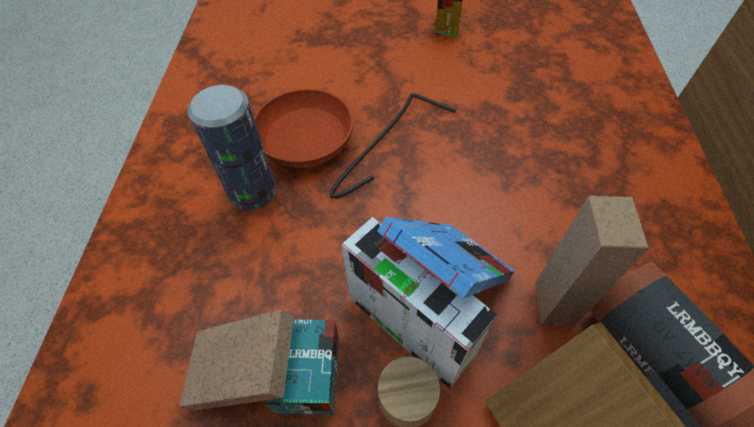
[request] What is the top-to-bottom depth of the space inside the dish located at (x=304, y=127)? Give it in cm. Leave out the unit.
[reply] 2.1
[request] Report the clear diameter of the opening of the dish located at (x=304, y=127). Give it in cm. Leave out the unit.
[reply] 11.4
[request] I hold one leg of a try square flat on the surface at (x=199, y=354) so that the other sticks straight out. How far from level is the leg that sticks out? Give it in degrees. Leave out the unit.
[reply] 58
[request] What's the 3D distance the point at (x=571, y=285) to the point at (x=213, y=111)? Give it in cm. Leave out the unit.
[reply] 32.7
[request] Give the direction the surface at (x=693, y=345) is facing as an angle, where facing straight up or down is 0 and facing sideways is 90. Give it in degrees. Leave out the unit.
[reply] 18
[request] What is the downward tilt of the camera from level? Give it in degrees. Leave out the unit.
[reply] 56
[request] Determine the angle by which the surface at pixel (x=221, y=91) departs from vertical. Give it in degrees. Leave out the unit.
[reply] 90
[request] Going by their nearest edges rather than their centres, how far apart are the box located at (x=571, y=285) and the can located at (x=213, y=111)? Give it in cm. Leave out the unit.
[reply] 28.7
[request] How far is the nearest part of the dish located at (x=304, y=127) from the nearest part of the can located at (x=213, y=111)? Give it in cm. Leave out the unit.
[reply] 1.2
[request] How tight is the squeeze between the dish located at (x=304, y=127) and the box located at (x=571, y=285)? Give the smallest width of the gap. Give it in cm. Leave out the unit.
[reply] 25.1
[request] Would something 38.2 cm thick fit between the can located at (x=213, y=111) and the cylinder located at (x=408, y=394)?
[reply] no
